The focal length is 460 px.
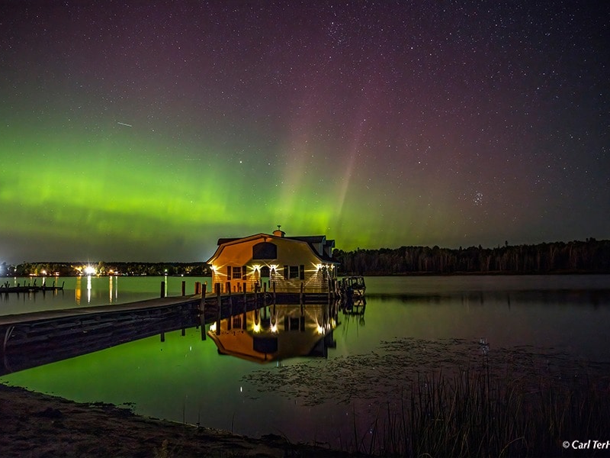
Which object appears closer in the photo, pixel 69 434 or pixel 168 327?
pixel 69 434

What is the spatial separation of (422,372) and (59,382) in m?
11.2

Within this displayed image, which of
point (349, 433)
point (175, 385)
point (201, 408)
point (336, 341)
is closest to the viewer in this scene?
point (349, 433)

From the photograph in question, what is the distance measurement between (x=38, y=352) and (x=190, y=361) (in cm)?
612

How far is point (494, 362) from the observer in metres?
16.7

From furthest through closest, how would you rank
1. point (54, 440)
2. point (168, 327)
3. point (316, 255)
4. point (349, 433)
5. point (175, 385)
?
point (316, 255), point (168, 327), point (175, 385), point (349, 433), point (54, 440)

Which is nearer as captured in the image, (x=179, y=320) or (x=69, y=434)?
(x=69, y=434)

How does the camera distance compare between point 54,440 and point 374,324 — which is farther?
point 374,324

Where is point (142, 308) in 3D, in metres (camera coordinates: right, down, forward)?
(-9.62, 4.72, 26.68)

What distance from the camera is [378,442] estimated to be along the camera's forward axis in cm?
865

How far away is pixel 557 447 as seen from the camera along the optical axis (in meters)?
7.32

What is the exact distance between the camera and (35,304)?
50.3 m

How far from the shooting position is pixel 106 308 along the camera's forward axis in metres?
25.5

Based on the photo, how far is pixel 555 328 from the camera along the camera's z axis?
27.1 meters

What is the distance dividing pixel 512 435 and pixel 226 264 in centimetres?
3846

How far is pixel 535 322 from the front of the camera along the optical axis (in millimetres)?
30150

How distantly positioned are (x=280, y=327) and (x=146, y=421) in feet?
60.3

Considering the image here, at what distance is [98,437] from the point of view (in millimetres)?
7703

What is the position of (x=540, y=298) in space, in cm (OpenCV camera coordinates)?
(2641, 787, 5175)

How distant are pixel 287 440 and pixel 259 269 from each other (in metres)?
35.1

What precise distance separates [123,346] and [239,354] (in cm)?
591

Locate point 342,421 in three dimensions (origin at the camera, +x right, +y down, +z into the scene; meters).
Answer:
(0.82, 4.20, 9.94)

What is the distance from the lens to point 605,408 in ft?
30.7
